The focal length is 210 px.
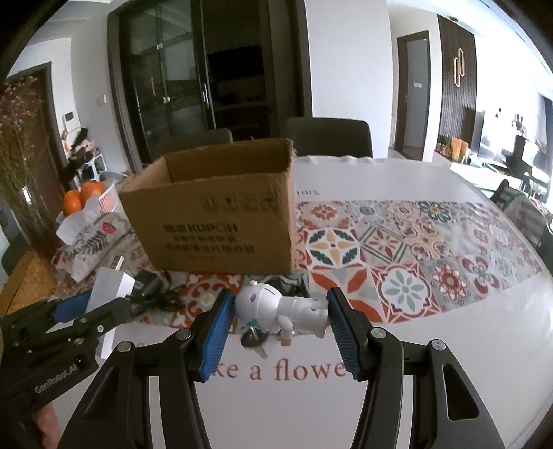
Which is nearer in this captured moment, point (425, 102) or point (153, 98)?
point (153, 98)

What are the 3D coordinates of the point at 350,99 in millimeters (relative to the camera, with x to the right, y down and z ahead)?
(485, -949, 1186)

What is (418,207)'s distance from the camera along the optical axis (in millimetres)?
409

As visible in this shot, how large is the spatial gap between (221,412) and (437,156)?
2895mm

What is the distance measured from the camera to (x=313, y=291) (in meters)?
0.273

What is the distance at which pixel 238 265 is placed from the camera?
0.286 metres

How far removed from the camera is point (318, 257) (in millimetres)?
319

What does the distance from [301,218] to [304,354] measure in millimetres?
255

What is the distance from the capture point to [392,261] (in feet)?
0.975

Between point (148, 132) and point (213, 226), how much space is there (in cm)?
180.4

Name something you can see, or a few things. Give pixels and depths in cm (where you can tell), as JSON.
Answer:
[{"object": "key ring", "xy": [254, 340]}, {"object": "white astronaut figurine", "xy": [280, 306], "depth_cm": 10.3}]

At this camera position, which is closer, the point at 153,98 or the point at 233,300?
the point at 233,300

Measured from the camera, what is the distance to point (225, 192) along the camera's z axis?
0.693ft

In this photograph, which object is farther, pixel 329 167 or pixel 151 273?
pixel 329 167

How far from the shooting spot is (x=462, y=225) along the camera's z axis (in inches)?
13.70

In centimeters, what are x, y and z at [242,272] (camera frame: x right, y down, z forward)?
(-5.2, 4.9, 29.6)

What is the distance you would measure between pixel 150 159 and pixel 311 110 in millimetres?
1412

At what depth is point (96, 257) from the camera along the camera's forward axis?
1.048 feet
